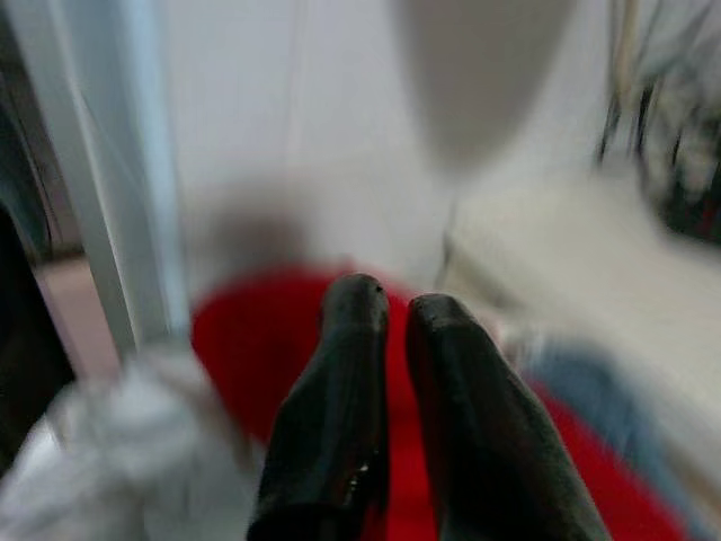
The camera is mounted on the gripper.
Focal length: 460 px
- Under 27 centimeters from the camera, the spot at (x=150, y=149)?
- Yep.
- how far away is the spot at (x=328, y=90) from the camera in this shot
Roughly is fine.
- 23 centimeters.
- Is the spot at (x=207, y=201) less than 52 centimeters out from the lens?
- Yep.
